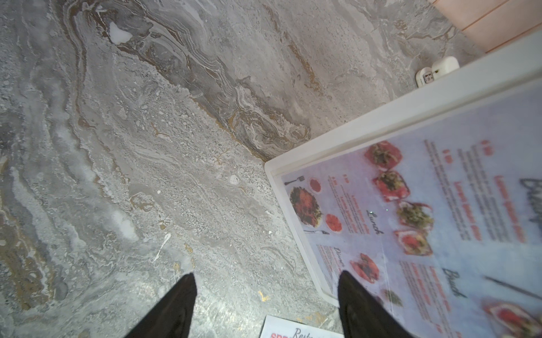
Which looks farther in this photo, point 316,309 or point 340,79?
point 340,79

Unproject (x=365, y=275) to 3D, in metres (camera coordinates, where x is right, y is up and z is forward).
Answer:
(0.079, -0.077, 0.151)

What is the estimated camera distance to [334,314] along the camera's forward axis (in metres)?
0.233

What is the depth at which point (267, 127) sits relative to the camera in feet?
0.733

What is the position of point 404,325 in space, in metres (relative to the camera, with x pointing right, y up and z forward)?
(0.104, -0.108, 0.143)

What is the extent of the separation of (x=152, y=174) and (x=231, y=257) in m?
0.115

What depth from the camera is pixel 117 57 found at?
0.188 meters

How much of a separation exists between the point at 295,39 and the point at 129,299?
323 millimetres

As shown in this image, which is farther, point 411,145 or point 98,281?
point 98,281

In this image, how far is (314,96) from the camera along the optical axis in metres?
0.241

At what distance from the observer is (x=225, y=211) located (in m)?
0.207

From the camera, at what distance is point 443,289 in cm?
10.9

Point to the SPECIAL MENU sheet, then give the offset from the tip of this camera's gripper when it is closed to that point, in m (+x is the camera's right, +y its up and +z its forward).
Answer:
(425,211), offset (0.085, 0.031, 0.006)

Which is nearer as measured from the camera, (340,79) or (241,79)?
(241,79)

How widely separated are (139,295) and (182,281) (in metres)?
0.143

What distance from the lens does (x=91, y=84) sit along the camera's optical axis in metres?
0.182

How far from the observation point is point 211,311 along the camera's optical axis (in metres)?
0.198

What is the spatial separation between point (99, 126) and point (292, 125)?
198mm
